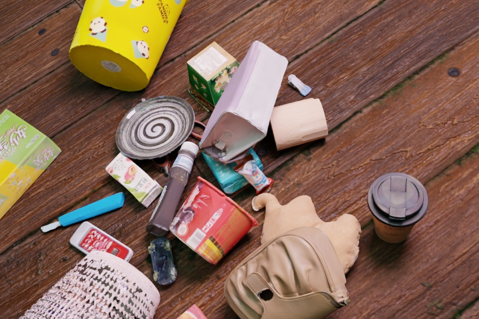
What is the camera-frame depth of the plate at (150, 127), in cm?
107.2
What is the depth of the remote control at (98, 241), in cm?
98.7
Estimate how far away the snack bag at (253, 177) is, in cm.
95.0
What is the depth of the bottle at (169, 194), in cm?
98.6
